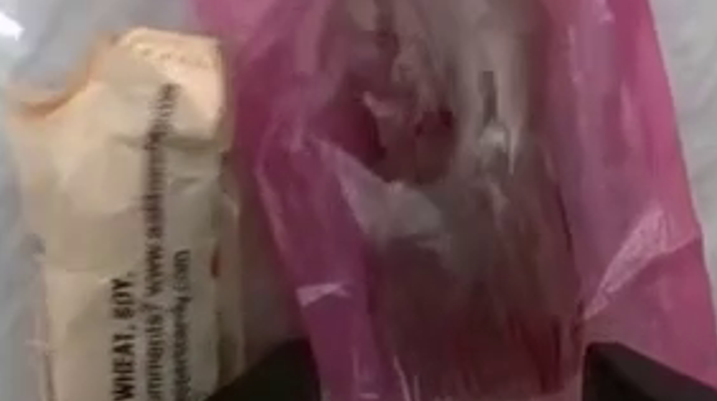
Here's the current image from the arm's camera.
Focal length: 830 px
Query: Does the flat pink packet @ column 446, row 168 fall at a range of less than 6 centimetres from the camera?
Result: nope
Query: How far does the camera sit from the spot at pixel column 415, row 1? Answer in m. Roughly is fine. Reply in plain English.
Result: In camera coordinates, the spot at pixel column 415, row 1 has a depth of 0.09 metres.
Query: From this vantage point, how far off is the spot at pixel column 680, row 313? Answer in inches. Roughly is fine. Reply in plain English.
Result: The distance from the camera to the spot at pixel column 680, row 313 is 4 inches.
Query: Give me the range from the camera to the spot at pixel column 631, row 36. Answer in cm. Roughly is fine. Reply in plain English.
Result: The camera is separated from the spot at pixel column 631, row 36 by 10 centimetres.
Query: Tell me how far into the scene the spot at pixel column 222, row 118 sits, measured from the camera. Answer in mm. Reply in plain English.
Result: The spot at pixel column 222, row 118 has a depth from the camera of 79 millimetres.
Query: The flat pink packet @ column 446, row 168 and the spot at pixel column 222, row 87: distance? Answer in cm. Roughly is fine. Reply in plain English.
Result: Measured point to point, the flat pink packet @ column 446, row 168 and the spot at pixel column 222, row 87 are 3 centimetres apart.
